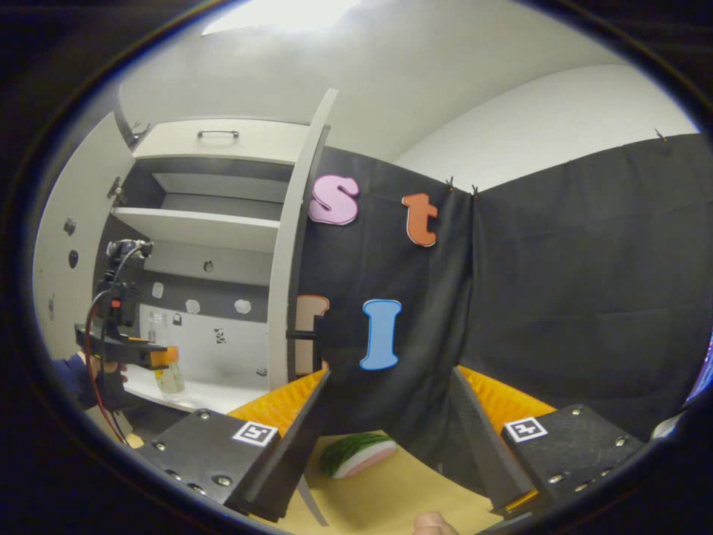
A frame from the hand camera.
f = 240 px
Question: what's the real distance pixel (x=249, y=148) to pixel (x=347, y=287)
Round it.
Answer: 0.59 m

Question: Now determine: pixel (x=217, y=300) or pixel (x=249, y=148), which is farther from the camera?
Answer: Pixel (x=217, y=300)

Question: Tell me which of pixel (x=212, y=220) and pixel (x=562, y=308) sits nearer to the lens.
Answer: Pixel (x=212, y=220)

Question: which one closer to camera, pixel (x=347, y=287) or pixel (x=292, y=132)?
Answer: Pixel (x=292, y=132)

